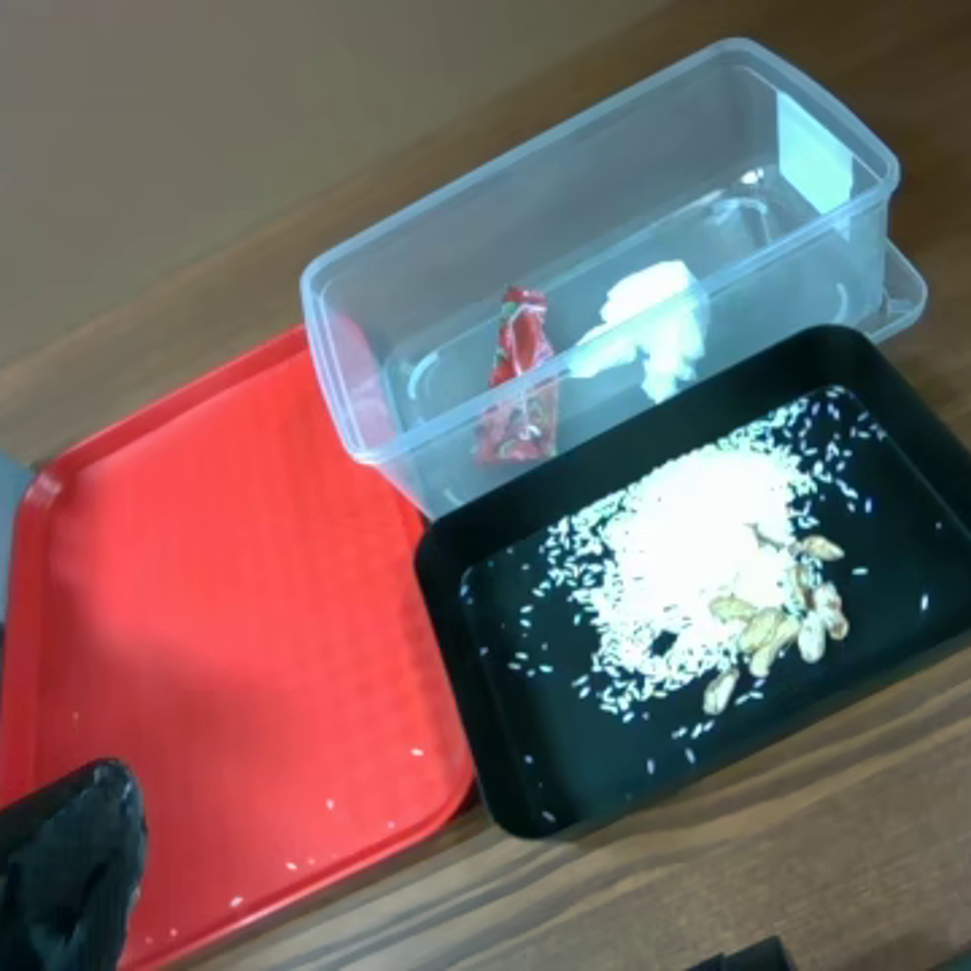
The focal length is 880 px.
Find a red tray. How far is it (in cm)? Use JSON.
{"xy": [225, 659], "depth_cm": 52.5}
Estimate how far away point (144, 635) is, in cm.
55.6
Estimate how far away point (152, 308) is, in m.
0.771
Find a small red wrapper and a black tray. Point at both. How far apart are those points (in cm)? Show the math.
Small red wrapper: pixel (519, 422), depth ≈ 45.4 cm
Black tray: pixel (937, 538), depth ≈ 42.2 cm
Gap across the image ≈ 21.2 cm
Depth gap = 45.4 − 42.2 = 3.2 cm
Distance = √(gap across the image² + depth gap²) = √(21.2² + 3.2²) = 21.4 cm
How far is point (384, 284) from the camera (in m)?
0.562
